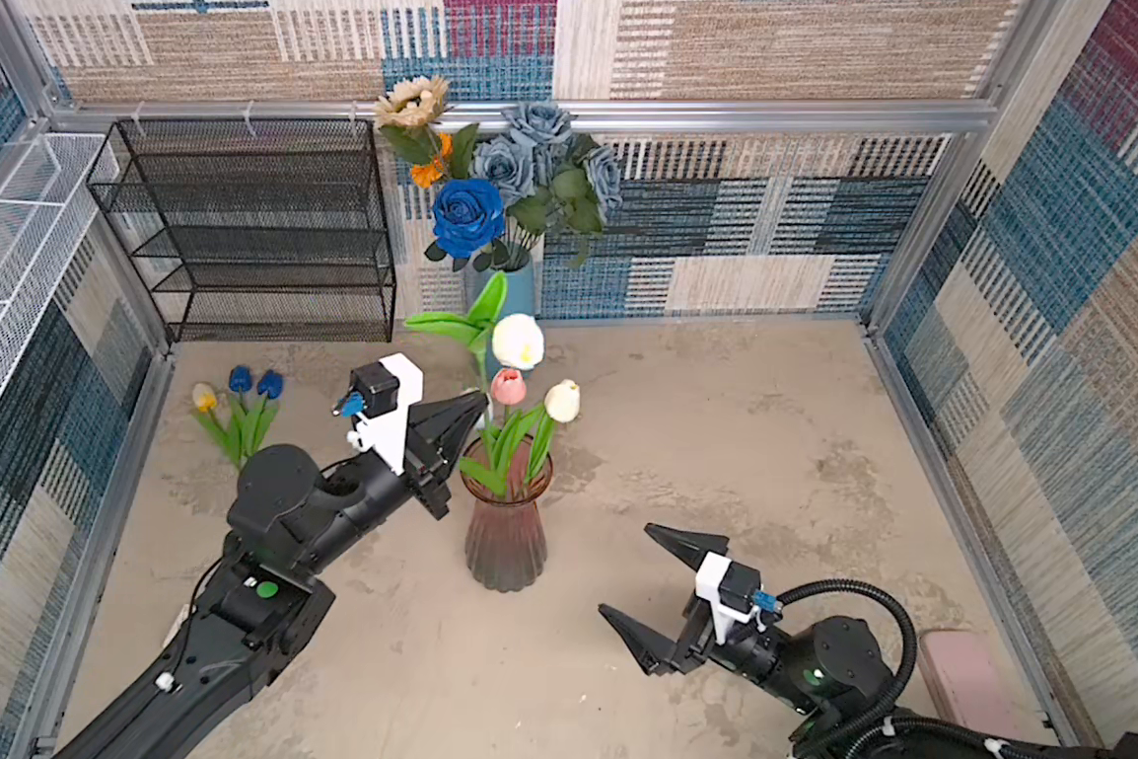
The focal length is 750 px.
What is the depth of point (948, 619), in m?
0.920
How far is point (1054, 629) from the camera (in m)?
0.908
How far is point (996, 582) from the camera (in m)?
1.004
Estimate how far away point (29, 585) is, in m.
0.904
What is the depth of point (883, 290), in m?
1.236
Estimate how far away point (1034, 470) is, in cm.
93.4
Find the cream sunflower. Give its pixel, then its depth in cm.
(406, 116), 86.5 cm
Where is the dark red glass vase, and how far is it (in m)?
(506, 539), 0.961 m
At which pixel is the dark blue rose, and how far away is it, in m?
(469, 214), 0.717 m
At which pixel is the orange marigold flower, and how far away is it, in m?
(425, 176), 0.959 m
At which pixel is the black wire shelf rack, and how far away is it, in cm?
(248, 231), 113.1 cm
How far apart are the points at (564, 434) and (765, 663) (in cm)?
48.1
